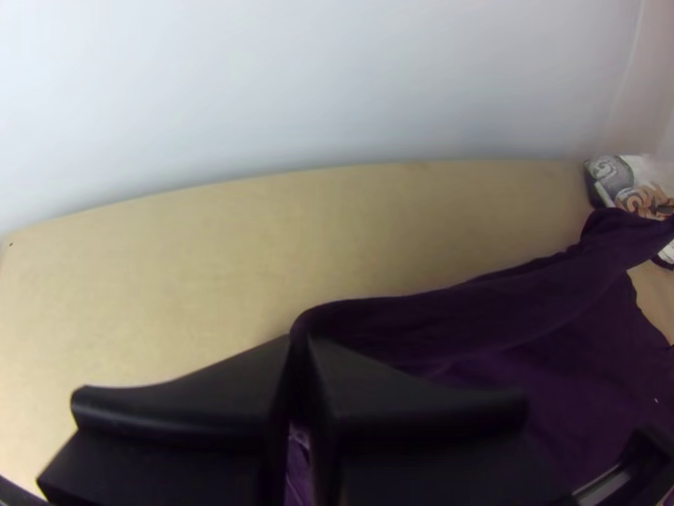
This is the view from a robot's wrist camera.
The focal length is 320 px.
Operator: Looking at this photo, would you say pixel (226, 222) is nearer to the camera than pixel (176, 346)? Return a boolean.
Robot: False
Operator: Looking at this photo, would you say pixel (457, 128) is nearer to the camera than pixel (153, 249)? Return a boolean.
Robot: False
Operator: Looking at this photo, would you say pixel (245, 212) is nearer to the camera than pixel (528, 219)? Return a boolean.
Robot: True
